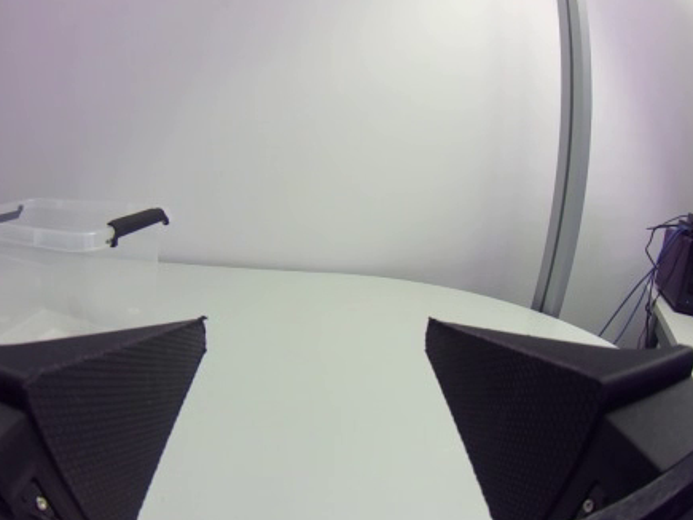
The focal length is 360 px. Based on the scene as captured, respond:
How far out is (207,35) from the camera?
63.1 cm

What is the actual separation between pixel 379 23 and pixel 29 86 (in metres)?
0.89

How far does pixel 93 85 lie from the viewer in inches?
24.06

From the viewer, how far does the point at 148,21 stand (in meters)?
0.59

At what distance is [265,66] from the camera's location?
67.4 cm

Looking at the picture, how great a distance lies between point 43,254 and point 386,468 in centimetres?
37.7

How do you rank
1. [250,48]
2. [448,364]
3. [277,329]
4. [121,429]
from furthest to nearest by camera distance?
1. [250,48]
2. [277,329]
3. [448,364]
4. [121,429]

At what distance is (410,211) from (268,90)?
1.360 feet

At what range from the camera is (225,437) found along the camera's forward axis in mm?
296

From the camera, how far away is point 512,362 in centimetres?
6.6

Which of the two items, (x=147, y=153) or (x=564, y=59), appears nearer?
(x=564, y=59)

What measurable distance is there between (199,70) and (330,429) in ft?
2.36

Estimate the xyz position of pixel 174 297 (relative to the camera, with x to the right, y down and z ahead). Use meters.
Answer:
(-0.295, 0.068, 0.575)

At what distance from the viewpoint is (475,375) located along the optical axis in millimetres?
80

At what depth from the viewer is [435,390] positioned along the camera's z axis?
16.06 inches

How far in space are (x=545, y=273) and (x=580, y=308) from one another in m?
0.46

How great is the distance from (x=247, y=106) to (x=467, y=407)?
74.9 cm

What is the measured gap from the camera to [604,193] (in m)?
0.88

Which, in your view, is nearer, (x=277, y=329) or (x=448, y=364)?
(x=448, y=364)

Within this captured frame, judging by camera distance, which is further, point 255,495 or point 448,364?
point 255,495

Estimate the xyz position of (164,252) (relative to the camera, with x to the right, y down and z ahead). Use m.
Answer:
(-0.416, -0.012, 0.760)

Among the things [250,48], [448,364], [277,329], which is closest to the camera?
[448,364]

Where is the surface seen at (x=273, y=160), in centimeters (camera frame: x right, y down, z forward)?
(-15.5, -21.1, 73.9)
